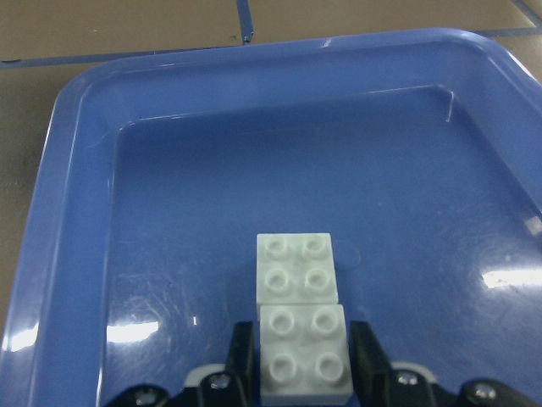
Tell me the distance from the camera to the block at <303, 347>. (in metres) Digits only.
Answer: 0.142
